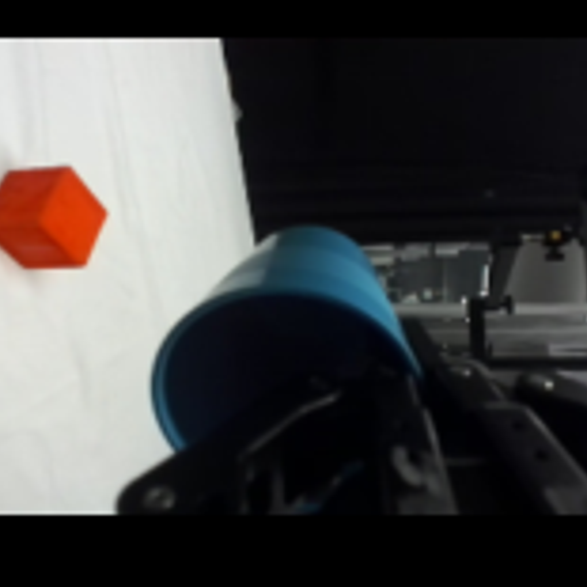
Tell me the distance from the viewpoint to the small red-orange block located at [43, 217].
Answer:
0.322 m
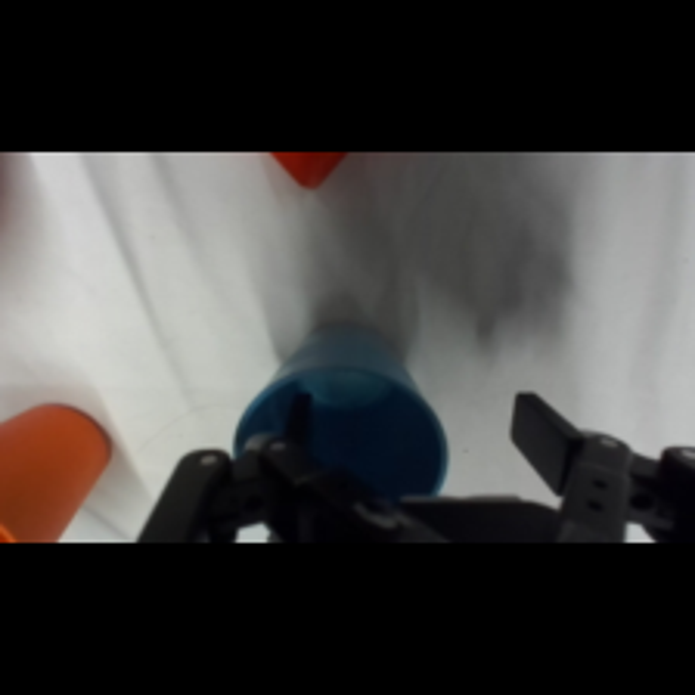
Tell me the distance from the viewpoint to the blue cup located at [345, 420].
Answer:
0.199 m
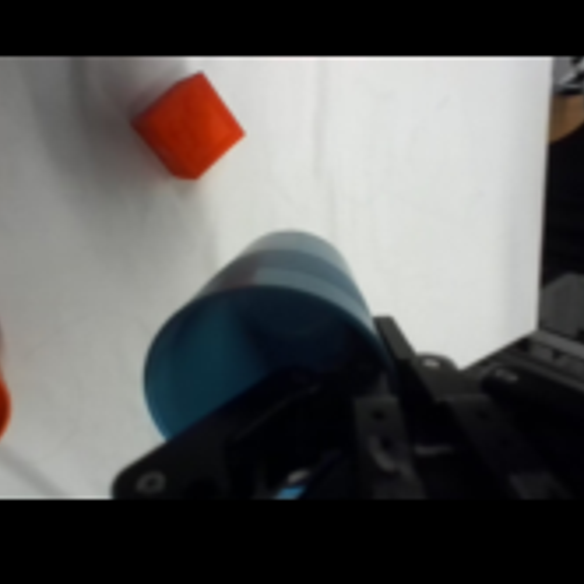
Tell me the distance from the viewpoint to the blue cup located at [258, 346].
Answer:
0.197 m
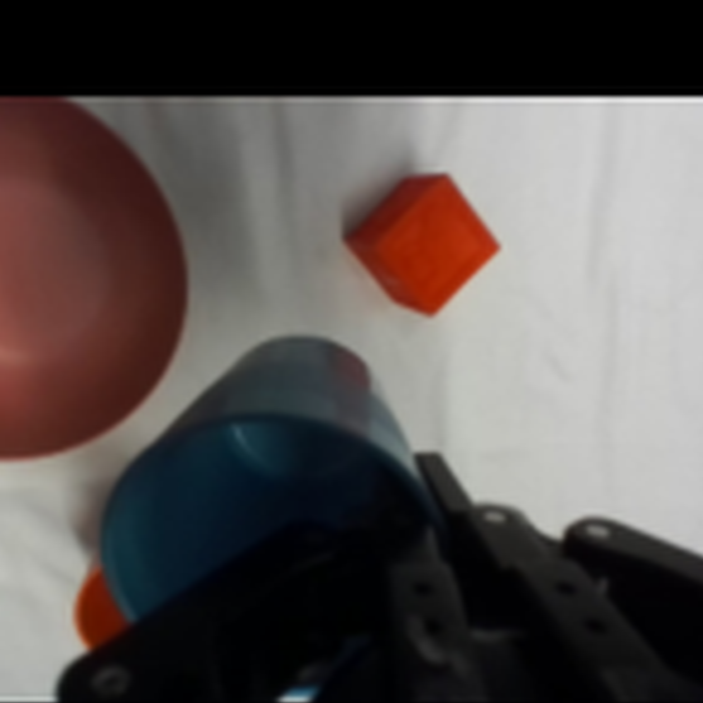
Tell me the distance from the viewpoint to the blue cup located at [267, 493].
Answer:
0.193 m
